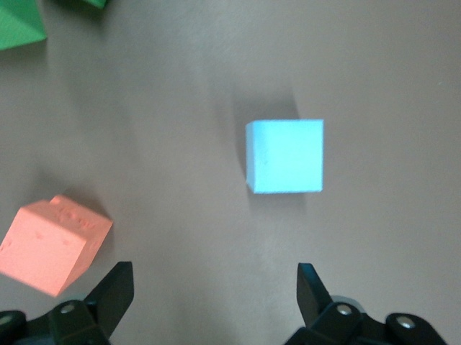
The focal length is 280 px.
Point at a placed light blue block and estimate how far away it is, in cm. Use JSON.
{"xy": [284, 147], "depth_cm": 23.7}
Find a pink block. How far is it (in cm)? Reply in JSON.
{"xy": [53, 240], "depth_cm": 23.5}
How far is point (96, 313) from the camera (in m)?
0.11
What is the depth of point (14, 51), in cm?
27.0
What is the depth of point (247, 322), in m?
0.32
